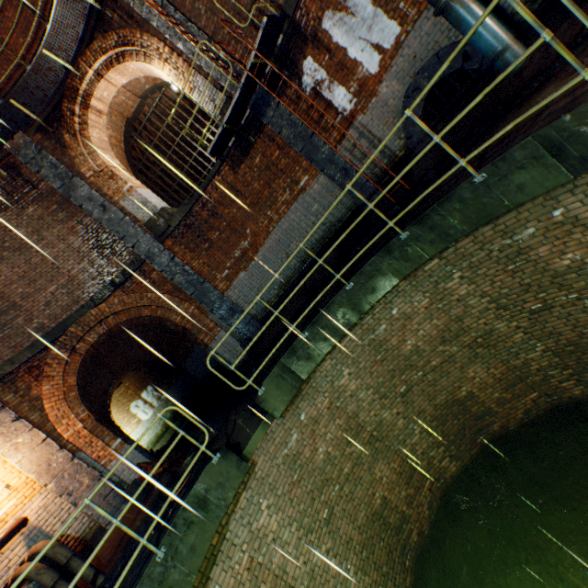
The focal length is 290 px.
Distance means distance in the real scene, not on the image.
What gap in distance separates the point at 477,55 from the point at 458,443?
807 centimetres

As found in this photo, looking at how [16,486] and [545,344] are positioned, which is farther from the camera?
[16,486]

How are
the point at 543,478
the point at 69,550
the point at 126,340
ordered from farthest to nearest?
the point at 126,340, the point at 543,478, the point at 69,550

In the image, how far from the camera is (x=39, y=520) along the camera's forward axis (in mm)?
6016

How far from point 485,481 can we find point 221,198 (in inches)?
407

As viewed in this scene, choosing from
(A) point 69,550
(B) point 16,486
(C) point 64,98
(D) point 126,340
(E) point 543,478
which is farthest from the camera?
(D) point 126,340

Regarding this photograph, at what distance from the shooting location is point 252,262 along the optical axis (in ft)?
31.3

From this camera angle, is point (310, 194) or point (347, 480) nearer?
point (347, 480)

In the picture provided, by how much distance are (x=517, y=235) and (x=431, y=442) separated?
4941mm

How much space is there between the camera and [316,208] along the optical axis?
8.90 metres

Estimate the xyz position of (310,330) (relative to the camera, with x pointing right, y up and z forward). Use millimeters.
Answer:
(343, -773, 6266)

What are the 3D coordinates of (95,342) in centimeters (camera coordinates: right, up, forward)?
(-569, -138, 841)

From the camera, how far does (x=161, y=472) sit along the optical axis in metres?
7.23

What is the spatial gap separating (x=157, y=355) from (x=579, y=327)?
1860 cm

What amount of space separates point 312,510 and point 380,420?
2.33 metres

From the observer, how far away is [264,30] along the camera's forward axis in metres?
6.34

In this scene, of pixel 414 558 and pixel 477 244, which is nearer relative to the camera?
pixel 477 244

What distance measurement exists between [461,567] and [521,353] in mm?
5122

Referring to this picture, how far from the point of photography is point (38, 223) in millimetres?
8711

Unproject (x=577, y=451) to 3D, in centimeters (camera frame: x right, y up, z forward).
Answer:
(626, -348, 649)

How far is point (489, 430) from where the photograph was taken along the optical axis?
6.77 meters

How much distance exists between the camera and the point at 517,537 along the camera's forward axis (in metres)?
7.10

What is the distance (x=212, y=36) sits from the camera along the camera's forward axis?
766 cm
